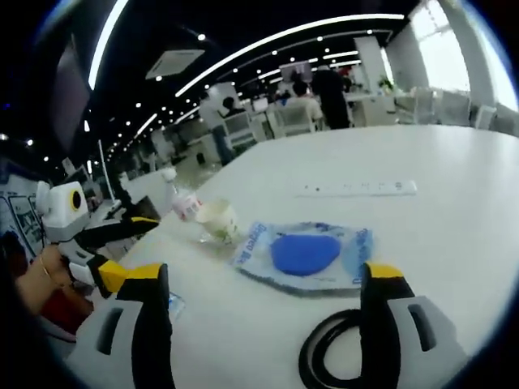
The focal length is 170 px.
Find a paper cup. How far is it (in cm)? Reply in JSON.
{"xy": [216, 216], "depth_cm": 28.1}
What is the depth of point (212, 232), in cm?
29.4
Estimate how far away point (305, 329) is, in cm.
14.7
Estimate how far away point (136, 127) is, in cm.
382.8
